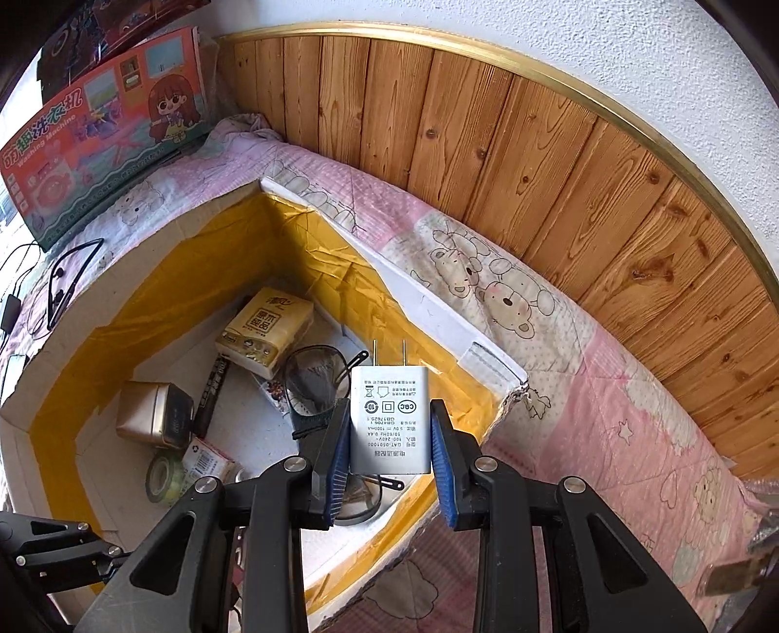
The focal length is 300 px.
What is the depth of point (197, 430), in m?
0.189
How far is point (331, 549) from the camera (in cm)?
17.2
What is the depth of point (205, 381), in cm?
21.2
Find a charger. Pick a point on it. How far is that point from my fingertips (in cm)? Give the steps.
Where the fingertips would meet: pixel (391, 418), depth ≈ 12.9 cm
Charger: pixel (391, 419), depth ≈ 10.4 cm
Forward = object depth - fingertip depth = 10.4 - 12.9 = -2.5 cm
Right of the fingertips ≈ 0.0 cm
Down from the fingertips ≈ -0.7 cm
Total distance = sqrt(forward^2 + right^2 + down^2) = sqrt((-2.5)^2 + 0.0^2 + (-0.7)^2) = 2.6 cm
